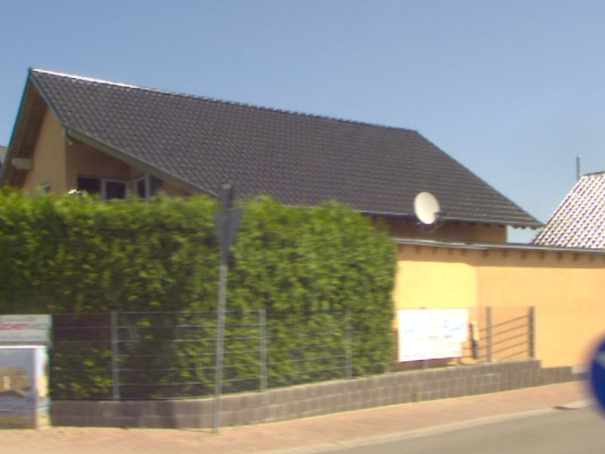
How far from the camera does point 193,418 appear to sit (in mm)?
10760

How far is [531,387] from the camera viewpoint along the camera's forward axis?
18.4 metres

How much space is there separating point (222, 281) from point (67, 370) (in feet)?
8.68

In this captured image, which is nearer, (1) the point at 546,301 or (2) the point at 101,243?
(2) the point at 101,243

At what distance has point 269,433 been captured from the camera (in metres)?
10.8

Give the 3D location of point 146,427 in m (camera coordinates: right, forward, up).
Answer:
(-2.24, 10.65, -2.74)

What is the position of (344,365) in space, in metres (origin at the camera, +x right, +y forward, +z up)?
(0.77, 13.94, -2.42)

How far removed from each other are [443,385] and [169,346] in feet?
23.7

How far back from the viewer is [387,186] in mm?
24199

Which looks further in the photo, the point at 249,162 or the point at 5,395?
the point at 249,162

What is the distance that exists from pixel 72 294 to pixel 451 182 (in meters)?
18.1

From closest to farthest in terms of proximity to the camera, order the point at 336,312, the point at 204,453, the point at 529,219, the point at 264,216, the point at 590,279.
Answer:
1. the point at 204,453
2. the point at 264,216
3. the point at 336,312
4. the point at 590,279
5. the point at 529,219

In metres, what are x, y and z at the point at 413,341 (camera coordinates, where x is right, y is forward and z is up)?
(2.20, 15.45, -2.22)

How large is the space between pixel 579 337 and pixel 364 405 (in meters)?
8.42

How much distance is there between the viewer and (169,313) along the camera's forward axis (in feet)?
36.1

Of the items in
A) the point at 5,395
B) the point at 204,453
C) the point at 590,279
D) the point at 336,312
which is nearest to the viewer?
the point at 204,453

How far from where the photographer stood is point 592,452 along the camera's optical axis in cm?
952

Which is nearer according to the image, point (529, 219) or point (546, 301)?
point (546, 301)

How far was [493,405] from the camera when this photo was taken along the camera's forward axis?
15631mm

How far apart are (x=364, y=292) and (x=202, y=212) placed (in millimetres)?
4090

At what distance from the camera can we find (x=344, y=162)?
2480cm

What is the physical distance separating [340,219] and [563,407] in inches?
247

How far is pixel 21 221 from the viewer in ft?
37.2
